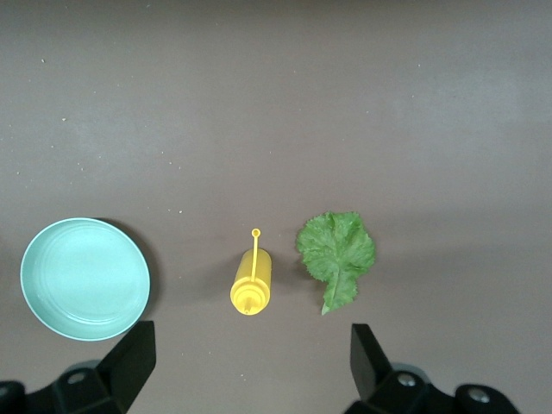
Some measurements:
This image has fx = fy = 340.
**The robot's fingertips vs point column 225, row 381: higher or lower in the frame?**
Higher

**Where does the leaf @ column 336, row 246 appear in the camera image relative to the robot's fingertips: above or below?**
Above

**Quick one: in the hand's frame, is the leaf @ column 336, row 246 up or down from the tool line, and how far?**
0.042 m down

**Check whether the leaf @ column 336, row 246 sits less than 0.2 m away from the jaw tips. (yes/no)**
No

